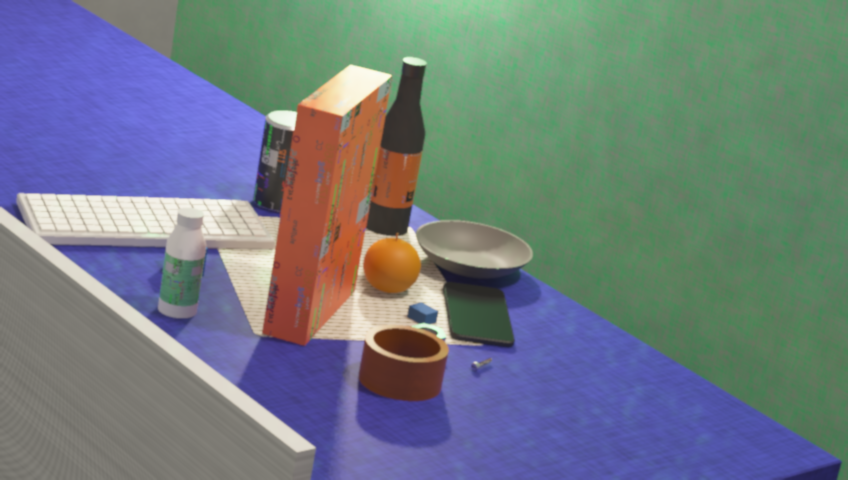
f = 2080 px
From this vantage point, how far off is the bottle seen at x=399, y=155? Measure in metres. Number only. 2.67
Could you tell me how far apart the bottle seen at x=399, y=155 and the keyboard seen at x=139, y=221 really are? Measure in metres. Number only. 0.35
Which is at less depth: the spot at pixel x=405, y=428 or the keyboard seen at x=139, y=221? spot at pixel x=405, y=428
Calculate the distance from the spot at pixel x=380, y=196 to the spot at pixel x=363, y=375. Measure in metres. Number only. 0.46
Seen from the camera, which is farther off, the spot at pixel x=396, y=389 or the spot at pixel x=197, y=190? spot at pixel x=197, y=190
